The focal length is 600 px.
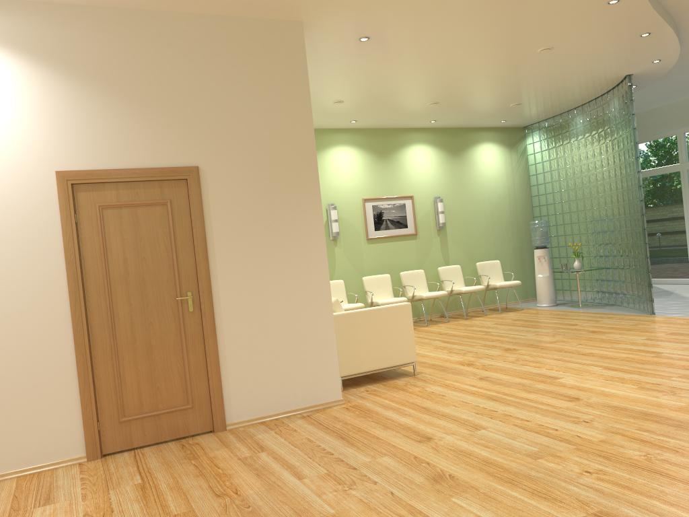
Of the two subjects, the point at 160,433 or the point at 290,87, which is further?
the point at 290,87

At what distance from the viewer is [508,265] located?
11232 millimetres

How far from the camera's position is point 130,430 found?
4.49 meters

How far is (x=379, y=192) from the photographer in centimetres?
1012

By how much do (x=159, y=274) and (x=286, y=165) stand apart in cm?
140

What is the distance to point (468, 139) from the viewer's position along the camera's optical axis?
10.9 metres

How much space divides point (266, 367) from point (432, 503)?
221cm

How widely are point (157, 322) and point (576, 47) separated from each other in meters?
5.43

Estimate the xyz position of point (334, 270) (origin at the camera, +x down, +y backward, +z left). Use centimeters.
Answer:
(20, -972, 16)

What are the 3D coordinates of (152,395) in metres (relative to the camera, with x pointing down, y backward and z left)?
(1.05, -4.56, 1.47)

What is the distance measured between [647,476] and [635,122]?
21.2ft

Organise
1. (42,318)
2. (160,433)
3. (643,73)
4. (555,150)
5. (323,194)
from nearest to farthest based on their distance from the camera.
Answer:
(42,318) → (160,433) → (643,73) → (323,194) → (555,150)

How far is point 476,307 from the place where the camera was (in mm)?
10883

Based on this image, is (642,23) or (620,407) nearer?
(620,407)

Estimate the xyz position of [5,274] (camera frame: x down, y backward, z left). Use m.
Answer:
(0.12, -4.16, 2.37)

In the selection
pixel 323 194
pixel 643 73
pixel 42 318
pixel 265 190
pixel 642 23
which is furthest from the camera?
pixel 323 194

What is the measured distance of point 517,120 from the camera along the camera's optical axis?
10.8 metres

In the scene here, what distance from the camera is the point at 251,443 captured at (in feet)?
14.3

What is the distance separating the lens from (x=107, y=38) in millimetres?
4501

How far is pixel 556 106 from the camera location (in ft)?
32.5

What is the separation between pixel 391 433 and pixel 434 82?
16.1 ft

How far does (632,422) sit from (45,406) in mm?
4049

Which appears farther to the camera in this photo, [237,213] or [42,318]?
[237,213]
